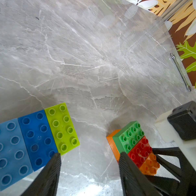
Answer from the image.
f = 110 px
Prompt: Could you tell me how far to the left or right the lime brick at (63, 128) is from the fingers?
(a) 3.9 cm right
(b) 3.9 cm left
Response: b

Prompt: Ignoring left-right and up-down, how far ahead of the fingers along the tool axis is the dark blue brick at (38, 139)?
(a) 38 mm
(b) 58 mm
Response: a

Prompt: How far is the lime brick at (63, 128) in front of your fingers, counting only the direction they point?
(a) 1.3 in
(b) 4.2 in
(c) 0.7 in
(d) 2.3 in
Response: d

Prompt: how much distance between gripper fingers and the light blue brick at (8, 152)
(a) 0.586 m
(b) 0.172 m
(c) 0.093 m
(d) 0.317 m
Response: c

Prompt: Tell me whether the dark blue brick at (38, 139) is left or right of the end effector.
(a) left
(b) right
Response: a

